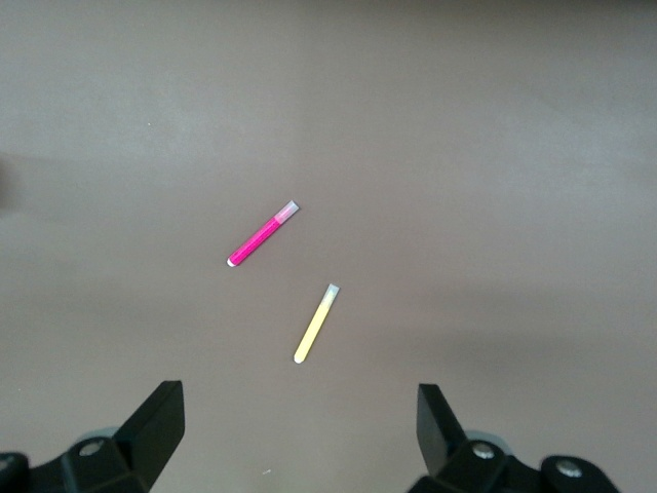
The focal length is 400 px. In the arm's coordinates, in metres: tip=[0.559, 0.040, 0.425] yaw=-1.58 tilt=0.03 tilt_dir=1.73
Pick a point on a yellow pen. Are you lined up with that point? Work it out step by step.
Yellow pen: at (315, 324)
Going straight down, the gripper lands at: (328, 253)
Offset right in the picture ≈ -0.021 m
Offset up in the picture ≈ -0.107 m
Picture right, in the arm's axes = (cos(yaw), sin(yaw)) = (cos(-1.58), sin(-1.58)) = (-0.009, -1.000)
Picture up, in the arm's axes = (-sin(yaw), cos(yaw)) = (1.000, -0.009)
Move = offset right × picture right + offset up × picture up = -0.021 × (-0.009, -1.000) + (-0.107) × (1.000, -0.009) = (-0.107, 0.022) m
Goal = tip + move = (0.559, 0.040) + (-0.107, 0.022) = (0.452, 0.062) m
Length of the move = √((-0.107)² + 0.022²) = 0.109 m
Lined up (within 0.02 m)? 0.109 ≥ 0.02, so no
